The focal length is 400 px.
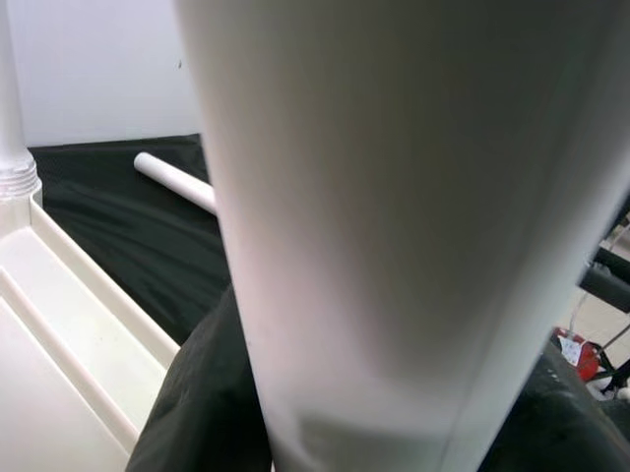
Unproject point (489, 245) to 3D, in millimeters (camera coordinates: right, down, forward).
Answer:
(22, 1, 51)

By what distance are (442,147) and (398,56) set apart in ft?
0.036

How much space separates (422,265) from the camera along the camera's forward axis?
0.172 ft

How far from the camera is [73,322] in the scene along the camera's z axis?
27.9 cm

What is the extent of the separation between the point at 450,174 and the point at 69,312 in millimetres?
312

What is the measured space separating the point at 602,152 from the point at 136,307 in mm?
309

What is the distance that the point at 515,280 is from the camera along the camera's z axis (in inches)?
2.15

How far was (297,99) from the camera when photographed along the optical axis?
0.048 metres

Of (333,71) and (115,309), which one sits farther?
(115,309)

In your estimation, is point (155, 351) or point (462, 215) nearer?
point (462, 215)

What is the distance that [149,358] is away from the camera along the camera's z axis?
272 millimetres

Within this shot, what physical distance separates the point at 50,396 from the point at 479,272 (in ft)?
0.900

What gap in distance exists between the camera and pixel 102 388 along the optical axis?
25.0cm

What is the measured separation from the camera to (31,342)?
0.261 meters

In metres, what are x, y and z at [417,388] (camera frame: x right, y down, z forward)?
(0.016, 0.024, 0.063)

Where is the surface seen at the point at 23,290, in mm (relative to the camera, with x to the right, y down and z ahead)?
(-212, 41, 287)

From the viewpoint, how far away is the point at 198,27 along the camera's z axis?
0.051 metres

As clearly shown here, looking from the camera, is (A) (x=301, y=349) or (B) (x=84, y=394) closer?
(A) (x=301, y=349)

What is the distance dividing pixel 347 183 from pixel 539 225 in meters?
0.025

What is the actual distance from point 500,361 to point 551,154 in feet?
0.110

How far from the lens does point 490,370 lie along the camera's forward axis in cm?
6.3
